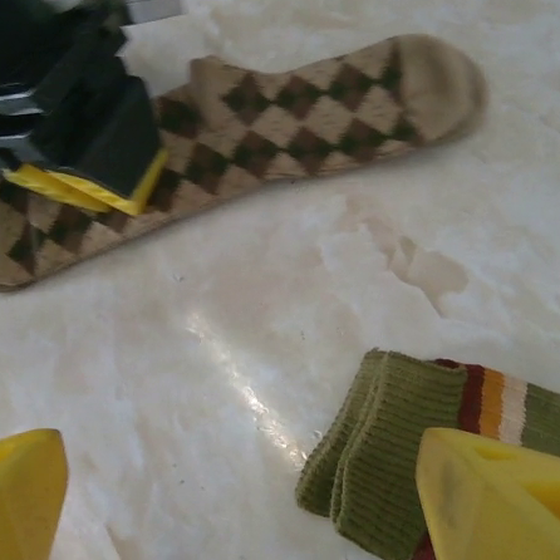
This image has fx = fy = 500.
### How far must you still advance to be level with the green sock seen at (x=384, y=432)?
3.1 in

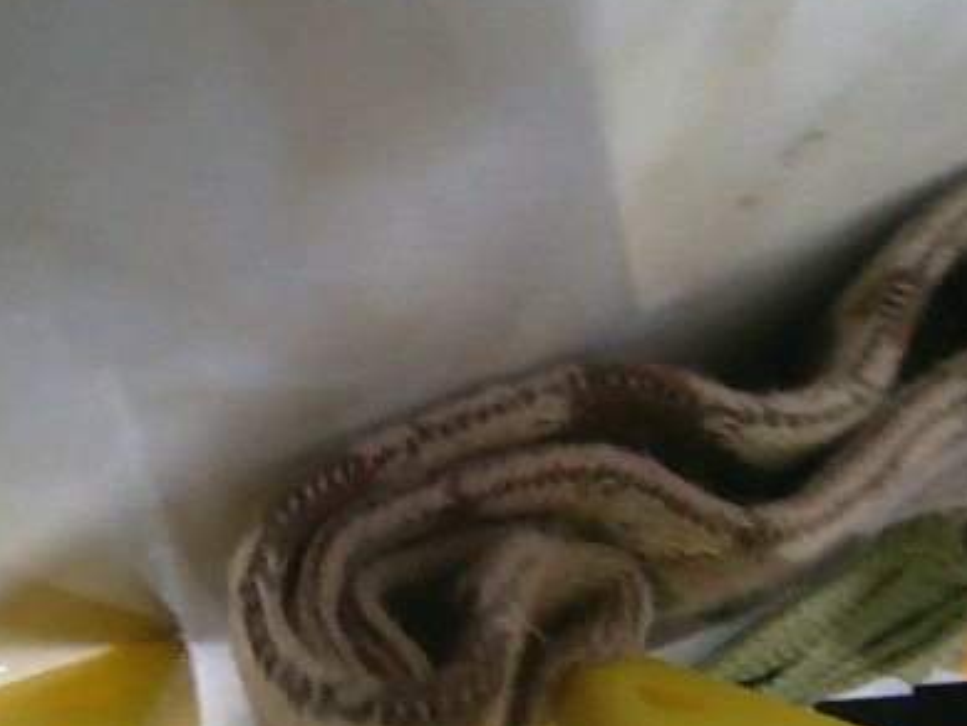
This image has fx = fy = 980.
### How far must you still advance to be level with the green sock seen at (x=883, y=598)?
3.3 in

